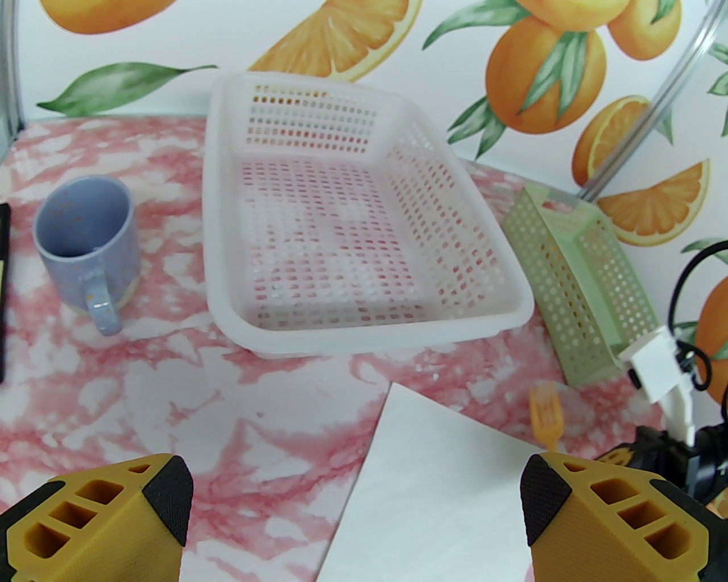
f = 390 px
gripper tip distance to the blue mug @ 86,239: 322 millimeters.
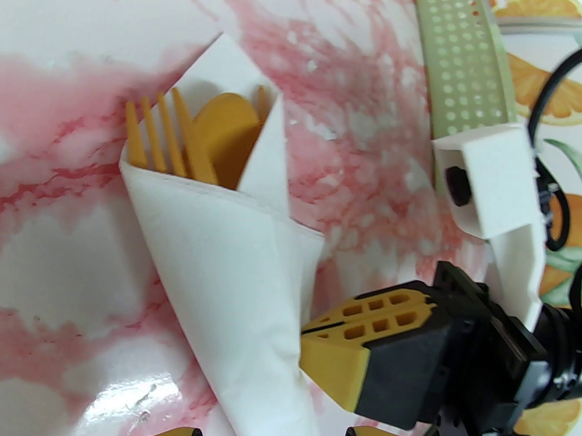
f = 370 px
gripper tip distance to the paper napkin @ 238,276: 47 millimeters.
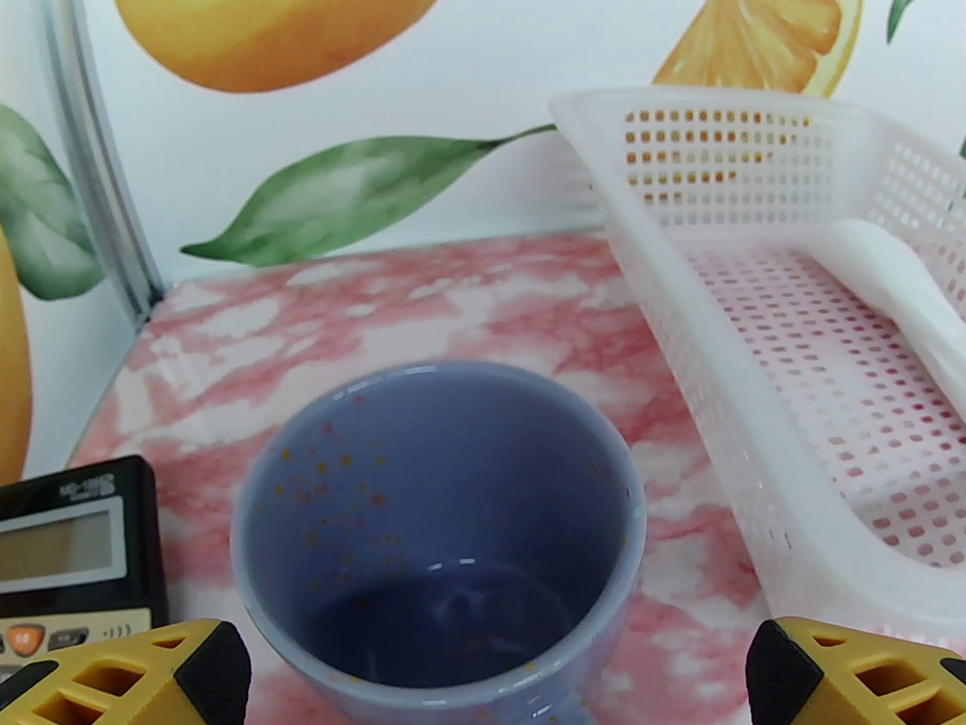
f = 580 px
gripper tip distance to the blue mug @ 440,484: 79 millimeters.
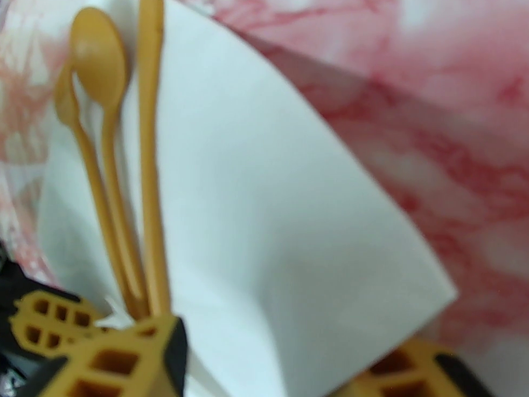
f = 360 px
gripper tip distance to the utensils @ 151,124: 80 millimeters.
